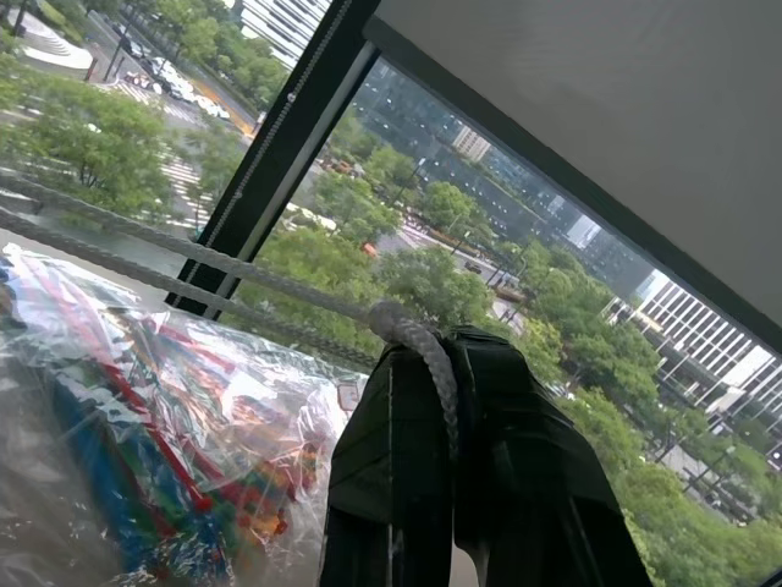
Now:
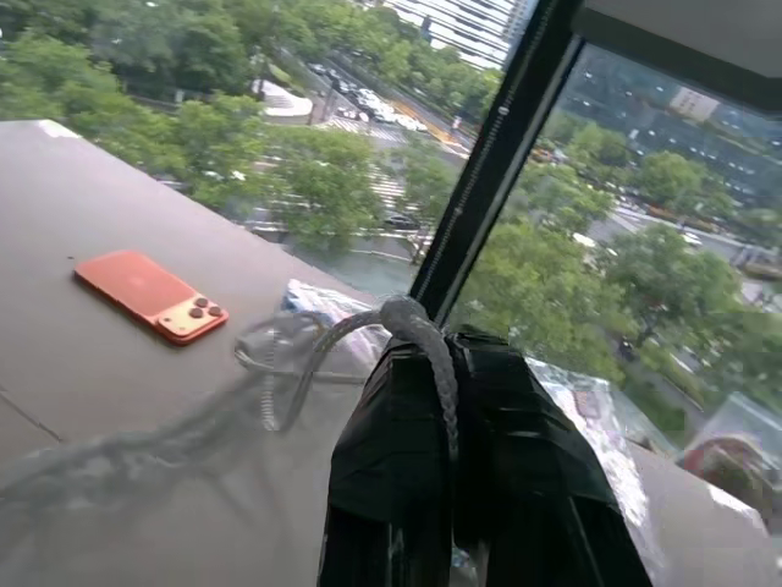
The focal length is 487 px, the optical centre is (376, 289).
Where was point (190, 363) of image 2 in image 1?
out of view
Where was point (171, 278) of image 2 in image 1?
out of view
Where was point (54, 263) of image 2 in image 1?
out of view
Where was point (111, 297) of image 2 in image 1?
out of view
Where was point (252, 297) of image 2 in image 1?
out of view
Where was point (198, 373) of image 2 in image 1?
out of view
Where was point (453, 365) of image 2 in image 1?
on the gripper
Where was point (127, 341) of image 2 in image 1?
out of view
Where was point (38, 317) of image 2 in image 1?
out of view
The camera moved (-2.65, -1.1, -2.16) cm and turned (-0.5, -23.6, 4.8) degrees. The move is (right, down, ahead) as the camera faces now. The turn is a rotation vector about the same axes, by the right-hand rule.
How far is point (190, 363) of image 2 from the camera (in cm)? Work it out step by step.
Match in image 1: out of view, so can't triangulate
Depth ≈ 44.0 cm
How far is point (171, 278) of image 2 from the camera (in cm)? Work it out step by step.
Match in image 1: out of view, so can't triangulate
Depth ≈ 52.9 cm
